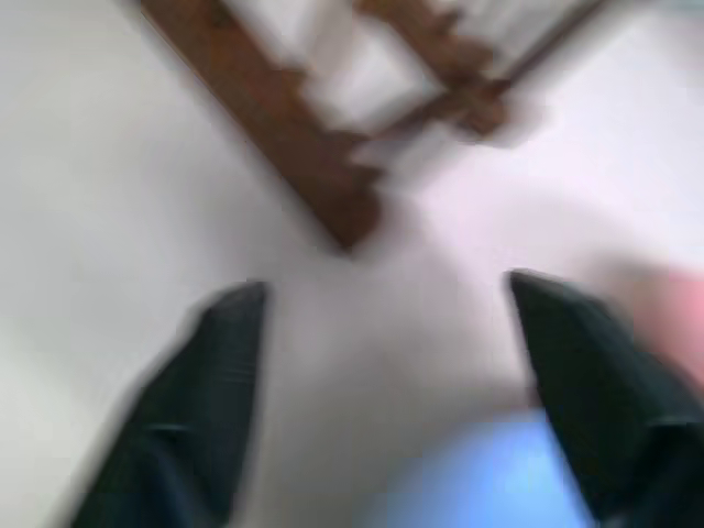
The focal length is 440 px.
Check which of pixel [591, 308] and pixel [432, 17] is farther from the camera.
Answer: pixel [432, 17]
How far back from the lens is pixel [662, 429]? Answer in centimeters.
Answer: 5.9
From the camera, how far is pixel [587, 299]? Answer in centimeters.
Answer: 7.8
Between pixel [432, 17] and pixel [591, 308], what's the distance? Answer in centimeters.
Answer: 7.8
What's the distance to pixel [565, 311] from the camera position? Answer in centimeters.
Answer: 7.8
